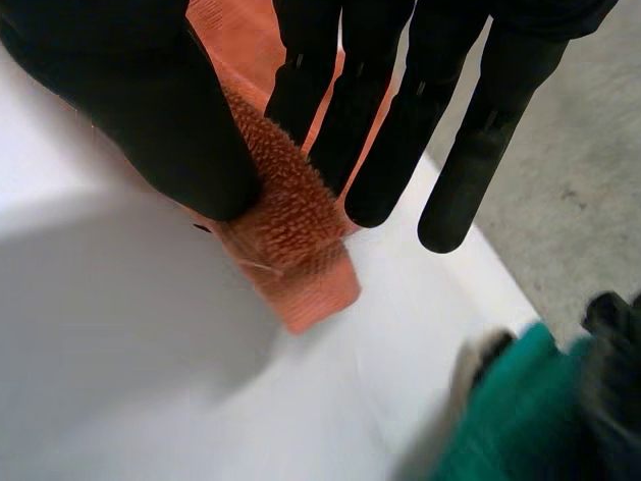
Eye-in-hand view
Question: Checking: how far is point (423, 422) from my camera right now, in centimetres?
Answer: 24.7 centimetres.

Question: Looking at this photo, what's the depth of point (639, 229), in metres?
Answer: 0.436 metres.

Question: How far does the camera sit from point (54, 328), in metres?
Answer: 0.138 metres.

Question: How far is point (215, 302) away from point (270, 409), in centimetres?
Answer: 5.5 centimetres.

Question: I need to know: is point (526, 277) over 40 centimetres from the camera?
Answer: Yes.

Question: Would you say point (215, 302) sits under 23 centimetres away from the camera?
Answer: Yes.

